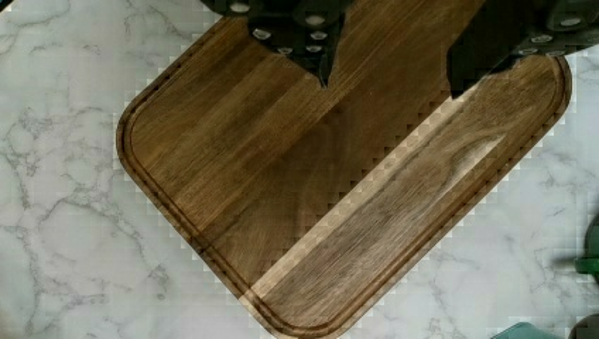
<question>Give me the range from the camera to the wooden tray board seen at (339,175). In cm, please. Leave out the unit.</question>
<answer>42.0</answer>
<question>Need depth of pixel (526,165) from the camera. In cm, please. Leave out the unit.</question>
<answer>42.1</answer>
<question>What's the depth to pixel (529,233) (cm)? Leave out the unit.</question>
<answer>41.3</answer>
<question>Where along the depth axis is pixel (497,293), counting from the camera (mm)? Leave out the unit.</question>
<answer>406</answer>
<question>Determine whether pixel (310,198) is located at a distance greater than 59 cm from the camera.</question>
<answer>nope</answer>
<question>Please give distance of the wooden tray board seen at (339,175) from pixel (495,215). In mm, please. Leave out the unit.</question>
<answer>152</answer>
